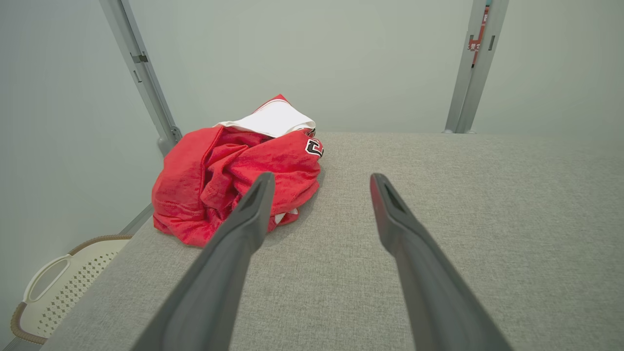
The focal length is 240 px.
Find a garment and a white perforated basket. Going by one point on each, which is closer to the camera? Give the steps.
Garment: pixel (234, 176), depth ≈ 25.3 cm
White perforated basket: pixel (53, 287), depth ≈ 48.9 cm
Compare the depths: 25.3 < 48.9
Answer: garment
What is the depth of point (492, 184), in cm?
29.6
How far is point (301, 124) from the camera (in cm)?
31.3
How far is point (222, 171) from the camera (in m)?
0.25
